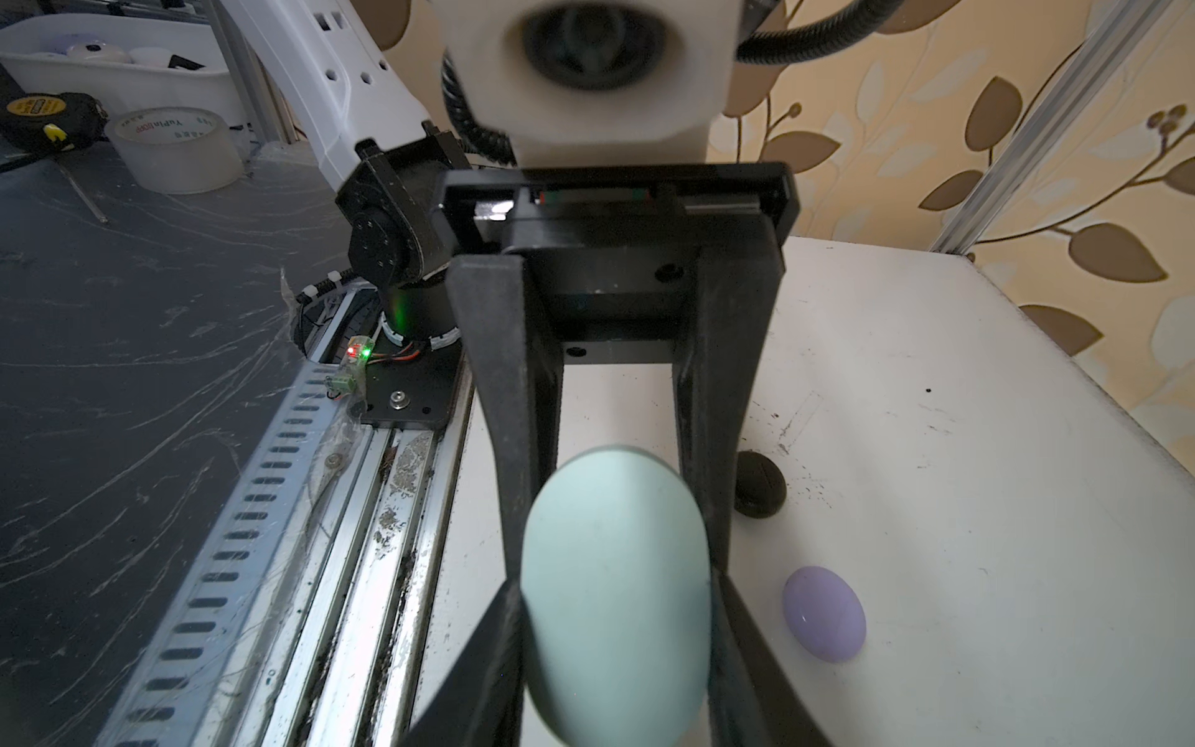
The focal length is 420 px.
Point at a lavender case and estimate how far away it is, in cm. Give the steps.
Location: (825, 614)
Endpoints: (795, 638), (852, 590)
Size in pixels = √((852 - 795)² + (638 - 590)²) = 75 px
Physical size ≈ 4.7 cm
Depth = focal length · physical size / size in pixels = 420 · 4.7 / 75 = 26.3 cm
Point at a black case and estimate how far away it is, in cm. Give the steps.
Location: (758, 492)
Endpoints: (759, 518), (762, 454)
Size in pixels = √((762 - 759)² + (518 - 454)²) = 64 px
Physical size ≈ 4.5 cm
Depth = focal length · physical size / size in pixels = 420 · 4.5 / 64 = 29.5 cm
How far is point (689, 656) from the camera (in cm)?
8.5
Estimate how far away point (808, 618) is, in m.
0.26
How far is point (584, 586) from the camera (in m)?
0.09
